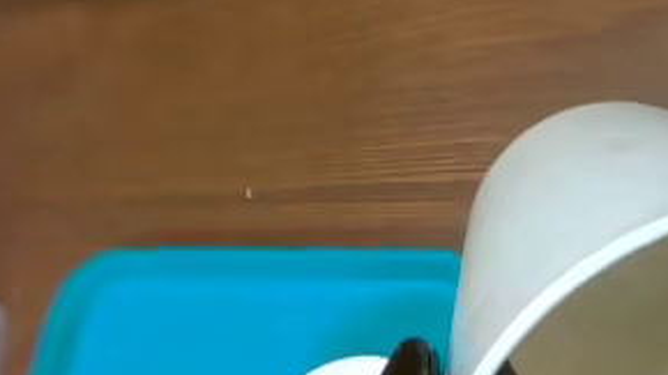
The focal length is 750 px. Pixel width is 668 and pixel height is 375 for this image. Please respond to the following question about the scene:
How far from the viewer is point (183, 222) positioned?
504mm

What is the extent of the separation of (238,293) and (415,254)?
0.122m

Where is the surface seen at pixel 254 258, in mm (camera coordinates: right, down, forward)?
(-43, 40, 446)

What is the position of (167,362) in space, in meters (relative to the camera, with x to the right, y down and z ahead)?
(-0.095, 0.101, 0.471)

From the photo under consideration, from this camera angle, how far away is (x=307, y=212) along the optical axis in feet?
1.501

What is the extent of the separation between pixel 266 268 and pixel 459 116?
5.56 inches

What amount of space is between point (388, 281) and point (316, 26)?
185 mm

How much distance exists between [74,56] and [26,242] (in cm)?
14.9

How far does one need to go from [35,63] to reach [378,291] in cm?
38.0

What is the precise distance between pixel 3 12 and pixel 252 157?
1.068ft

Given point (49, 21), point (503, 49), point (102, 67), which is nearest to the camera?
point (503, 49)

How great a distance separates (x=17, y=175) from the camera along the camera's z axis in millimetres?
602

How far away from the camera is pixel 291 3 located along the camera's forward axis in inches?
20.33

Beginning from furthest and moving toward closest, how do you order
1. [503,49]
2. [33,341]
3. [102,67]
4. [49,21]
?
[49,21], [102,67], [33,341], [503,49]

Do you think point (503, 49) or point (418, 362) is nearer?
point (418, 362)

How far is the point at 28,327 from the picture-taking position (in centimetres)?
54.3

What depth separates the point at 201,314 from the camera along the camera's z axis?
1.541 feet

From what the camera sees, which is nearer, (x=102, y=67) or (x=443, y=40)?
(x=443, y=40)

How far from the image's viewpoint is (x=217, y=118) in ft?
1.697

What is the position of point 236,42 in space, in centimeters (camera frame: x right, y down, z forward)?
(-6.7, -10.2, 53.1)

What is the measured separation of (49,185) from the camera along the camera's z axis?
1.903 feet

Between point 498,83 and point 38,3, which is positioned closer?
point 498,83

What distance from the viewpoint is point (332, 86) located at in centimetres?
47.6
